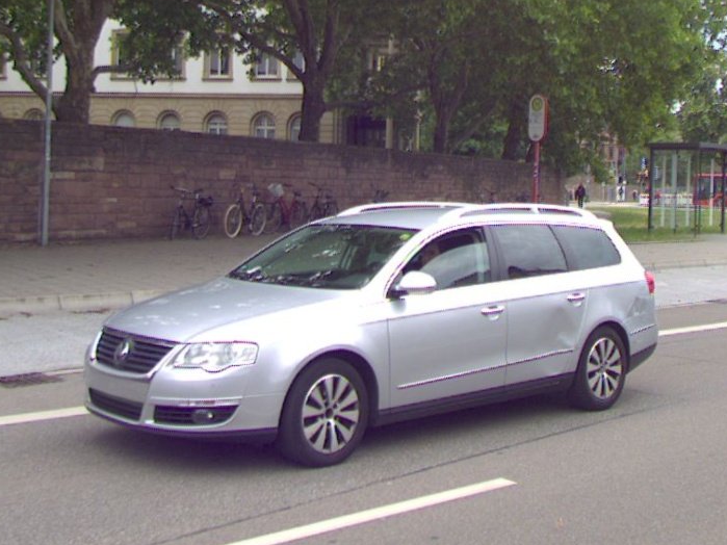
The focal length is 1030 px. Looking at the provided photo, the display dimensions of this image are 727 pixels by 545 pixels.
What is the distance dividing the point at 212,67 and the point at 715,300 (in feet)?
168

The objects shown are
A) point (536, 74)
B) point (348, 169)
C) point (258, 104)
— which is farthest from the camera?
point (258, 104)

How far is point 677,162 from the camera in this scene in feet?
95.6

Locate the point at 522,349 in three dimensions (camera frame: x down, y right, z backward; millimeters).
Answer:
(498, 1081, -7179)

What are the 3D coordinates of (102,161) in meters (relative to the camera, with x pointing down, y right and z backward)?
(-2.08, -5.06, -19.66)

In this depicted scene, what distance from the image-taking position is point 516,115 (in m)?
45.5

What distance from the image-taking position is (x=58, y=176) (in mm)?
18769

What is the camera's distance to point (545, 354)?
728 centimetres

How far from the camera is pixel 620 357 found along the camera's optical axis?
806 centimetres

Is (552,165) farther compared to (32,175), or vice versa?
(552,165)

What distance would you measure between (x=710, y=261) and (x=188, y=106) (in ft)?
138

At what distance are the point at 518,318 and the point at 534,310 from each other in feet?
0.49

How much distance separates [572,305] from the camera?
7.51 metres

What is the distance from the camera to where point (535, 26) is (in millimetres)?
26260

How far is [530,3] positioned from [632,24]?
13.3ft

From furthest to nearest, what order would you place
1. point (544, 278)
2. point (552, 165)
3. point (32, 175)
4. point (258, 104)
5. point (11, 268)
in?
point (258, 104) → point (552, 165) → point (32, 175) → point (11, 268) → point (544, 278)

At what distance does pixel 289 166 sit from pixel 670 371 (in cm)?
1649

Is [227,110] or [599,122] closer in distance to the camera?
[599,122]

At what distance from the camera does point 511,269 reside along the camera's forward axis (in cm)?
720

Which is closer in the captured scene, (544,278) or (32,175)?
(544,278)

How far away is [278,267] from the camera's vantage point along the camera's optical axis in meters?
7.59

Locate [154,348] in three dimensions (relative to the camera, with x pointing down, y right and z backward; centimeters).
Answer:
(43, -124, -608)

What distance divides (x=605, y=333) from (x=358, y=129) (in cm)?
5569
